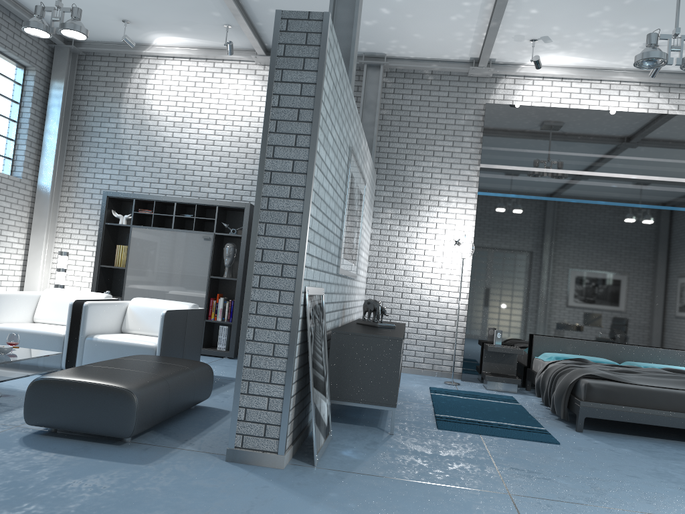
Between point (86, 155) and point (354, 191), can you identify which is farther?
point (86, 155)

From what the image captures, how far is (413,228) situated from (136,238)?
3521mm

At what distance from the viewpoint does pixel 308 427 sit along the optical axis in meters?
3.89

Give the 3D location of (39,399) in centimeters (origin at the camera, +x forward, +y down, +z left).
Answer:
(330, 79, 169)

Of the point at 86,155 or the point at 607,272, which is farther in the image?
the point at 86,155

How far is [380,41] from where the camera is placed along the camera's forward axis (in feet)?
23.5

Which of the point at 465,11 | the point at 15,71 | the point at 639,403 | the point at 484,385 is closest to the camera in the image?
the point at 639,403

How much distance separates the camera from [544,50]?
6963 millimetres

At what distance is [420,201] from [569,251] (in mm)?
1934

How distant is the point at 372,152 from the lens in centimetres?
747

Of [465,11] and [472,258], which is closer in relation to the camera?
[465,11]

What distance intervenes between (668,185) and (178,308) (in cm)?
588

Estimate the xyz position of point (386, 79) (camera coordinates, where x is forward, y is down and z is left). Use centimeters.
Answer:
(782, -234, -58)

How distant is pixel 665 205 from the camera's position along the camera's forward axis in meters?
7.17

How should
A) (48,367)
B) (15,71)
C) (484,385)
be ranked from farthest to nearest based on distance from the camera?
1. (15,71)
2. (484,385)
3. (48,367)

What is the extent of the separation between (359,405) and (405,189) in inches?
159

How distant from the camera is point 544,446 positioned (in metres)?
4.27

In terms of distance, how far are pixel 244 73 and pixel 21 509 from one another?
670cm

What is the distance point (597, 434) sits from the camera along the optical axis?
16.1 ft

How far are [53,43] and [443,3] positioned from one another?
536 cm

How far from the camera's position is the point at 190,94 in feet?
26.6

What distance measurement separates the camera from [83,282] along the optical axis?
8122 mm

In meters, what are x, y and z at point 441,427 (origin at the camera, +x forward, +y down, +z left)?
(4.50, 1.30, -0.75)
